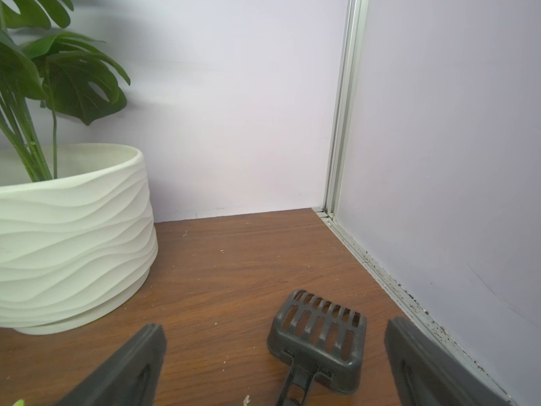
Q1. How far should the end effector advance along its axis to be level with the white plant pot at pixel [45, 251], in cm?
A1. 11.7 centimetres forward.

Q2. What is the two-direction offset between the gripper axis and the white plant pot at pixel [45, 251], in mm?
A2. Go 218 millimetres left and 53 millimetres down.

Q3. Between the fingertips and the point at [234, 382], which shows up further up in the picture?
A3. In the picture, the fingertips appear further up.

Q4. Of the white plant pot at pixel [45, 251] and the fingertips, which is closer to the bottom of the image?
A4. The fingertips are nearer the bottom of the image than the white plant pot at pixel [45, 251].

